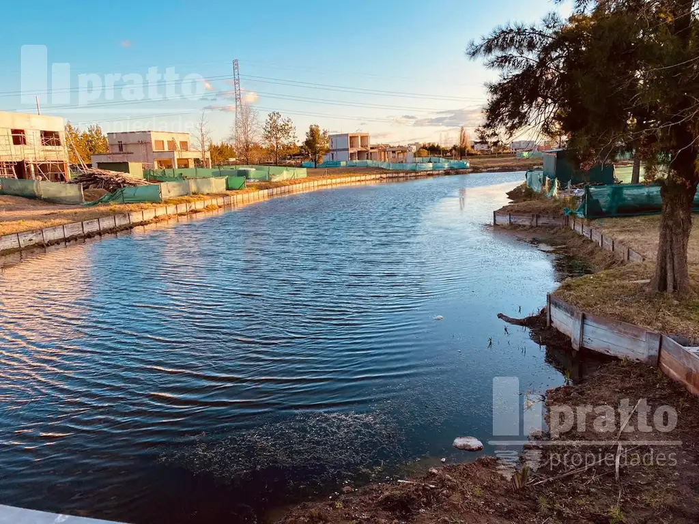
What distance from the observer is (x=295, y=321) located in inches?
439

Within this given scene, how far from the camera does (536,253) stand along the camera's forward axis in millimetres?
17766

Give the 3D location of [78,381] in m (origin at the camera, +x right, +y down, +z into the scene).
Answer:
(-4.66, 2.06, 8.45)

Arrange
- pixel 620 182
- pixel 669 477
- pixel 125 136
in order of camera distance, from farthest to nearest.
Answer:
pixel 125 136
pixel 620 182
pixel 669 477

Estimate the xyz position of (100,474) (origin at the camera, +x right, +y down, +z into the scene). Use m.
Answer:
(-3.03, 2.58, 5.98)

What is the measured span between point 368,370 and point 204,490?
3.58 metres

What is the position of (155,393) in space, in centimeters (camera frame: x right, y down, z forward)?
(-313, 213, 796)

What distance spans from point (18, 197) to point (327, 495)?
3504 cm

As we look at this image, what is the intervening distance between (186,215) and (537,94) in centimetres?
2857

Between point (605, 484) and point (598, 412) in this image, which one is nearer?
point (605, 484)

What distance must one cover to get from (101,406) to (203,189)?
35.7 m

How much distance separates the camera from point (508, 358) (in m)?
9.01

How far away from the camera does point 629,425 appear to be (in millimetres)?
6043

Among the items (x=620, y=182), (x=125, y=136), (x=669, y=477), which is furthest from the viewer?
(x=125, y=136)

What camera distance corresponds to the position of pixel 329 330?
1049 centimetres

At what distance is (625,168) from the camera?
28.7 meters

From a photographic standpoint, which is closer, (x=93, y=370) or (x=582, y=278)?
(x=93, y=370)

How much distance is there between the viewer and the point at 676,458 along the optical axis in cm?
524

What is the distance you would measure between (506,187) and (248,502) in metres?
51.6

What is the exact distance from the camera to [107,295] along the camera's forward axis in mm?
13820

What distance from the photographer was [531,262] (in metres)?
16.4

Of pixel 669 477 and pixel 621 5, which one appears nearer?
pixel 669 477

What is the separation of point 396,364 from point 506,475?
359cm
